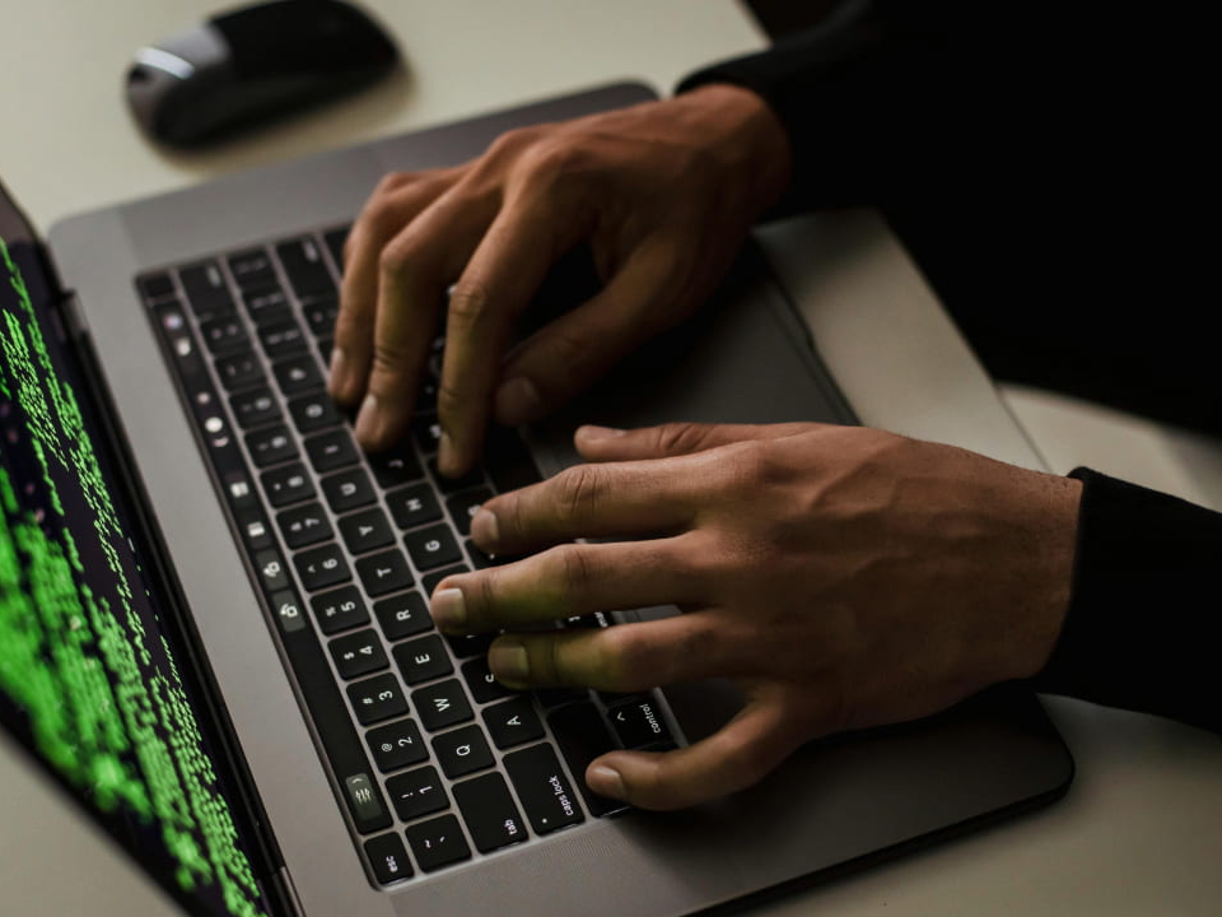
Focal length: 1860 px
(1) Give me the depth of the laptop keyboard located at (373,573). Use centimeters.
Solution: 68 centimeters
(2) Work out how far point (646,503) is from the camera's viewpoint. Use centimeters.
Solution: 66 centimeters
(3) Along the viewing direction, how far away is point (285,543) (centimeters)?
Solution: 69 centimeters
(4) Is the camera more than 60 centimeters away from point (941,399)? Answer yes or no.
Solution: yes
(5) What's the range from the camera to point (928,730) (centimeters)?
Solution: 65 centimeters
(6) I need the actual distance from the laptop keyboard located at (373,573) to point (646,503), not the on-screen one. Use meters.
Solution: 0.10 meters
